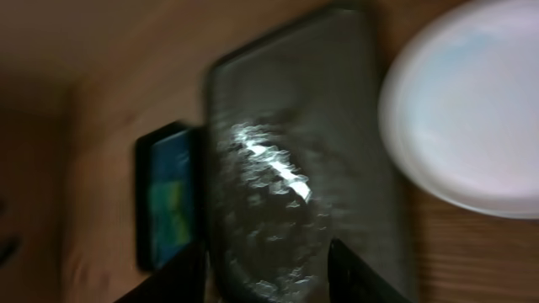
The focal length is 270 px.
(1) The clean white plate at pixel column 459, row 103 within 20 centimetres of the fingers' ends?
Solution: Nope.
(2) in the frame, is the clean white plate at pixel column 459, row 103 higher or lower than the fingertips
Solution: Higher.
